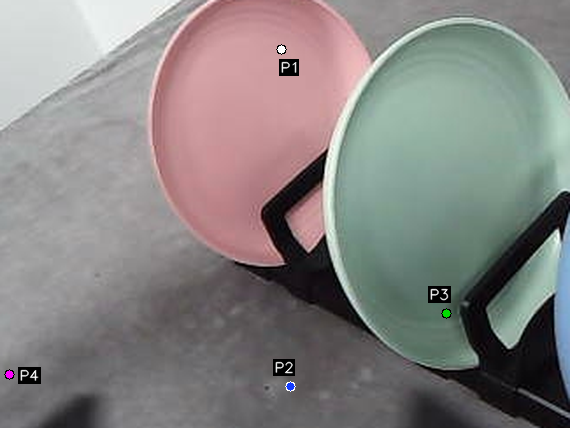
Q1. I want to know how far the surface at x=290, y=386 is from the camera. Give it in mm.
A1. approx. 518 millimetres

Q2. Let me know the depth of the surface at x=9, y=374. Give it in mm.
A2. approx. 611 millimetres

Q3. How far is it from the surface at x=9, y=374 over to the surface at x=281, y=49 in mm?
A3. approx. 328 millimetres

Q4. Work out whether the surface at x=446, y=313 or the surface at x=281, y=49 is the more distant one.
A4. the surface at x=281, y=49

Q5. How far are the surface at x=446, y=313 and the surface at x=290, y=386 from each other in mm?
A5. approx. 117 millimetres

